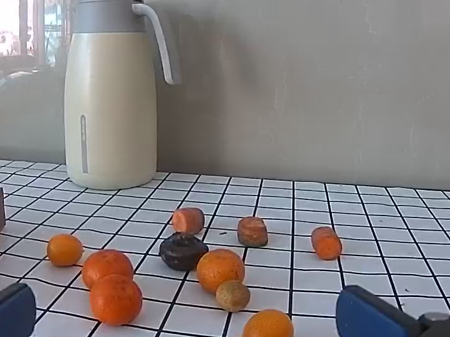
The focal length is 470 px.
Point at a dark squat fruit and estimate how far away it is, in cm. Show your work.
Location: (179, 251)
Endpoints: (169, 267), (193, 235)
Apparent size = √((193 - 169)² + (267 - 235)²) = 40 px
Real size ≈ 3.7 cm
Depth = focal length × real size / apparent size = 470 × 3.7 / 40 = 43.5 cm
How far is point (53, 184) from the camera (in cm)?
66.4
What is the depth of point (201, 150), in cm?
74.4
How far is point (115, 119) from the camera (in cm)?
61.6
